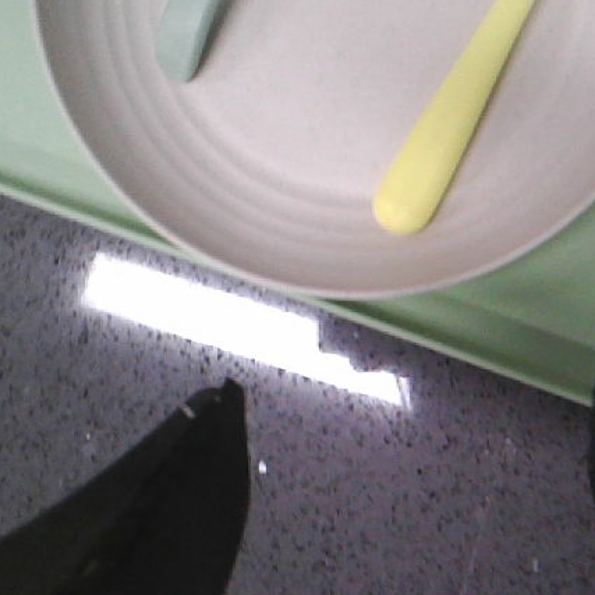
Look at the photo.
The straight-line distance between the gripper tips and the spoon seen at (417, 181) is 14.6 cm.
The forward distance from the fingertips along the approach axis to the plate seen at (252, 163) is 15.5 cm.
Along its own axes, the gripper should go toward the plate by 5.9 cm to the left and 0.9 cm up.
